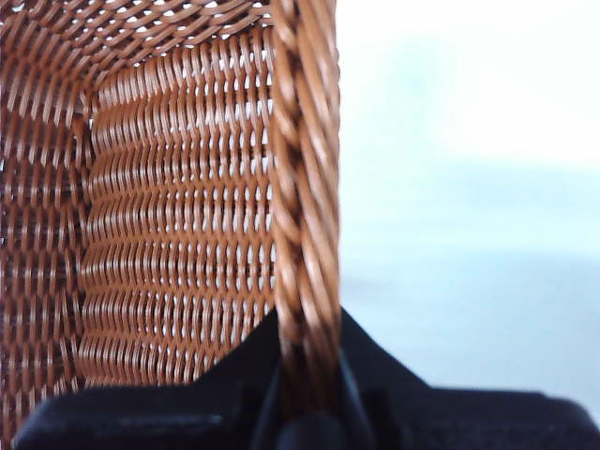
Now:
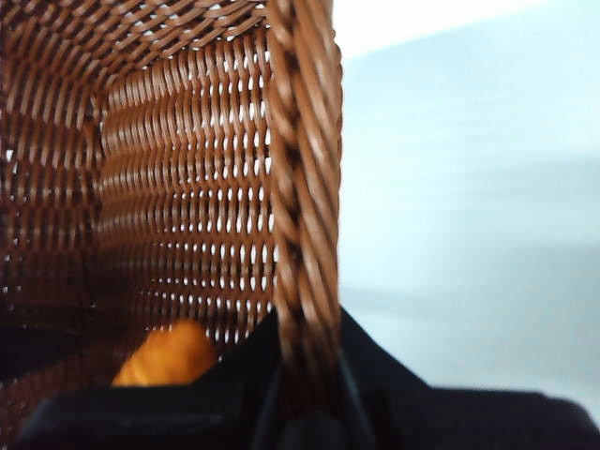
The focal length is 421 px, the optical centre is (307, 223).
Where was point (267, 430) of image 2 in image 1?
on the gripper
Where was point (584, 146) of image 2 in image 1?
[431, 127]
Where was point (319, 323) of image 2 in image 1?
moved
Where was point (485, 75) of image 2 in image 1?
[359, 50]
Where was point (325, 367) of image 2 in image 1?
on the gripper
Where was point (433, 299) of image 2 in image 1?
hidden
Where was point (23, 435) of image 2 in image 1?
on the gripper
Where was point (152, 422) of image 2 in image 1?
on the gripper
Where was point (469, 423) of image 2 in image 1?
on the gripper
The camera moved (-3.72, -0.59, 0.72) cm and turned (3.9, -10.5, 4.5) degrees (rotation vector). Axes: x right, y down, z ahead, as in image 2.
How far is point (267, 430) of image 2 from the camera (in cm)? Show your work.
Match in image 1: it moves with the camera, so can't triangulate
Depth ≈ 7.5 cm
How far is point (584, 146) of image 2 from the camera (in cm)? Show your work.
Match in image 1: (431, 127)
Lens distortion: small
Without the rotation = (431, 127) rotated by (-3.9, 10.5, -4.5) degrees = (511, 138)
Parallax in x = 511 - 584 = -73 px
Pixels from centre = 511 - 307 = 204 px
Depth = (focal length * move right - pixels from centre * move ahead) / parallax = (421 * (-3.72) - 204 * 0.72) / (-73) = (-1566.12 - 146.88) / (-73) = -1713 / (-73) = 23.5 cm
